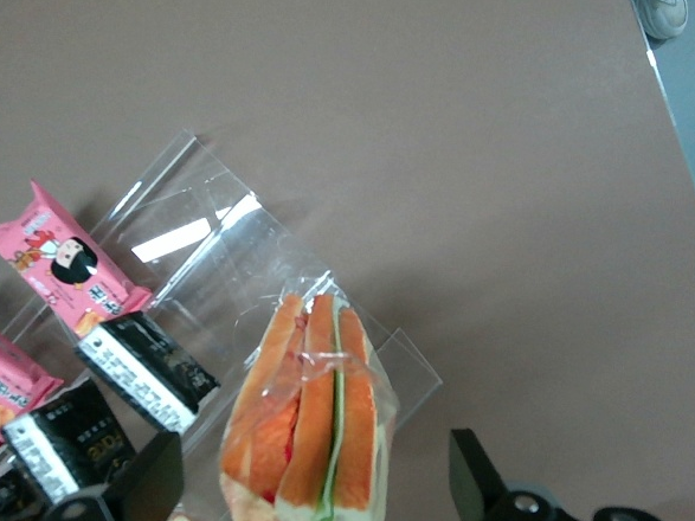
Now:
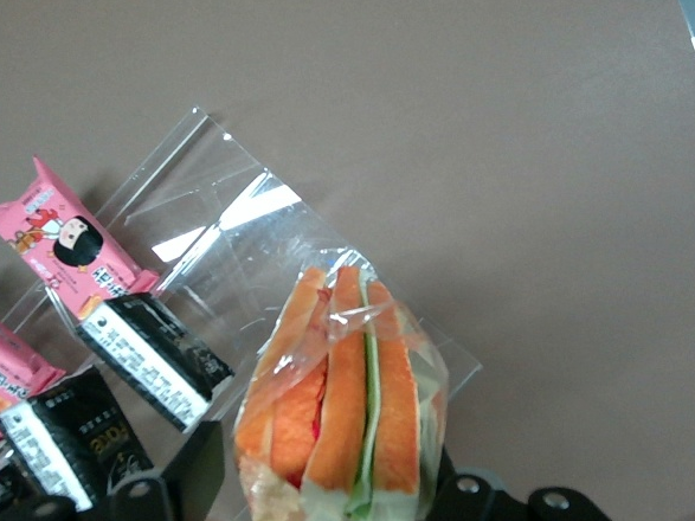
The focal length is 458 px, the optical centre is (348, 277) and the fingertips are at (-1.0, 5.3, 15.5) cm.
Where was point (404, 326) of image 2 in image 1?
[369, 356]
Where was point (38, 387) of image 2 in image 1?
[38, 396]
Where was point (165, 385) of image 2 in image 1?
[155, 399]
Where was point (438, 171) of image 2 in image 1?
[414, 189]
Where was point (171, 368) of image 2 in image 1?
[161, 384]
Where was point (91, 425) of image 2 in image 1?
[88, 434]
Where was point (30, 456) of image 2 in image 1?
[33, 464]
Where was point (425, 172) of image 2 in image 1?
[402, 190]
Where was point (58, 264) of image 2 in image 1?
[55, 282]
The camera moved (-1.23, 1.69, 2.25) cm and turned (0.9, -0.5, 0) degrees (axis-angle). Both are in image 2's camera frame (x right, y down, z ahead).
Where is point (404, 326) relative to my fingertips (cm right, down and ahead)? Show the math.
Same point in image 1: (369, 356)
Lens distortion: small
With the camera's turn undone = (369, 356) rotated by (-0.9, 0.5, 0) degrees = (373, 363)
Parallax in y = 363 - 326 = 37 px
Pixels from centre = 363 - 277 = 86 px
Depth = (focal length * move down - pixels from centre * move ahead) / parallax = (458 * 1.69 - 86 * 2.25) / 37 = (774.02 - 193.5) / 37 = 580.52 / 37 = 15.7 cm
Right of the camera = (x - centre x) * depth / focal length = (404 - 348) * 15.7 / 458 = 1.9 cm
Down from the camera = (y - centre y) * depth / focal length = (326 - 277) * 15.7 / 458 = 1.7 cm
Offset = (right, down, depth) - fingertips = (1.9, 1.7, 15.7) - (-1.0, 5.3, 15.5) = (2.9, -3.6, 0.2) cm
Between the fingers? no
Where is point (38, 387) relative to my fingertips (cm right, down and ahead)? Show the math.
Same point in image 1: (38, 396)
Lens distortion: small
With the camera's turn undone = (38, 396) rotated by (-0.9, 0.5, 0) degrees = (43, 403)
Parallax in y = 403 - 387 = 16 px
Pixels from centre = 403 - 277 = 126 px
Depth = (focal length * move down - pixels from centre * move ahead) / parallax = (458 * 1.69 - 126 * 2.25) / 16 = (774.02 - 283.5) / 16 = 490.52 / 16 = 30.7 cm
Right of the camera: about -21.1 cm
Down from the camera: about 7.5 cm
Offset = (right, down, depth) - fingertips = (-21.1, 7.5, 30.7) - (-1.0, 5.3, 15.5) = (-20.1, 2.2, 15.2) cm
Between the fingers? no
